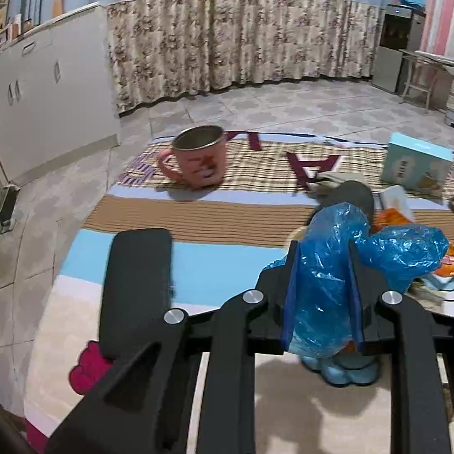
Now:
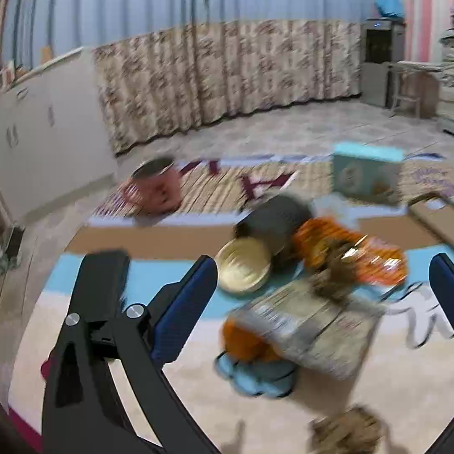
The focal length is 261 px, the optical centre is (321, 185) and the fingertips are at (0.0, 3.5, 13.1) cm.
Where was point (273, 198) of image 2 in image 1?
[343, 183]
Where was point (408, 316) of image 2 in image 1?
out of view
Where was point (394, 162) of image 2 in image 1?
[448, 160]
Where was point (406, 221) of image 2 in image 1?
[451, 217]
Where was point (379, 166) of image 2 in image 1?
[432, 162]
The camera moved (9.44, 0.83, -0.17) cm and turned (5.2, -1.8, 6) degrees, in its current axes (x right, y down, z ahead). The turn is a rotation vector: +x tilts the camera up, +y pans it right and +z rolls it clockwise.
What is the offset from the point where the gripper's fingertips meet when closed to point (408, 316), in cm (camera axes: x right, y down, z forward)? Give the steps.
Match in image 1: out of view, so can't triangulate
Depth by eye ≈ 21.9 cm
Right of the camera ≈ 8.4 cm
Down from the camera ≈ 12.8 cm
Offset = (right, down, depth) - fingertips = (8.4, 12.8, 21.9) - (0.0, 3.5, 13.1) = (8.4, 9.3, 8.8) cm
Would closing now pinch that exact spot? no
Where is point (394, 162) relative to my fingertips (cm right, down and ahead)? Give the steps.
Match in image 1: (448, 160)
Lens distortion: too large to triangulate
Depth by eye ≈ 36.1 cm
Right of the camera ≈ 10.5 cm
Down from the camera ≈ -3.2 cm
Offset = (right, down, depth) - fingertips = (10.5, -3.2, 36.1) - (0.0, 3.5, 13.1) = (10.5, -6.7, 23.0) cm
Would closing now pinch that exact spot? no
